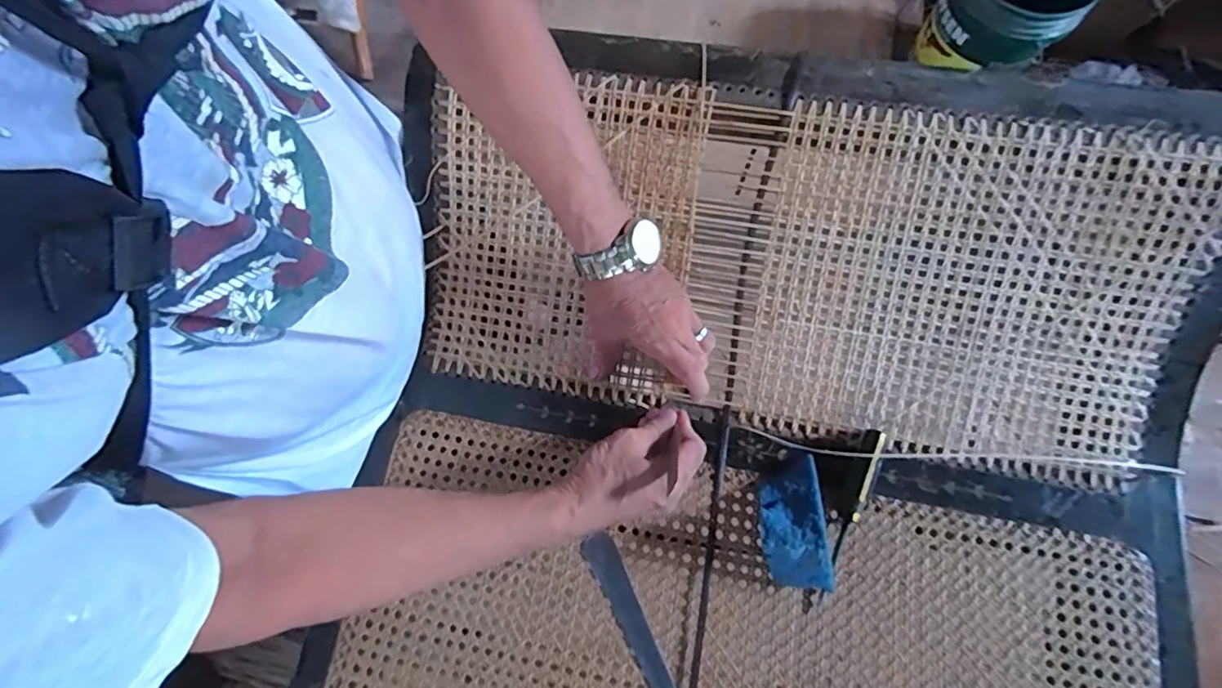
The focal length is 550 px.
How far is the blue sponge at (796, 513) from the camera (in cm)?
47.3
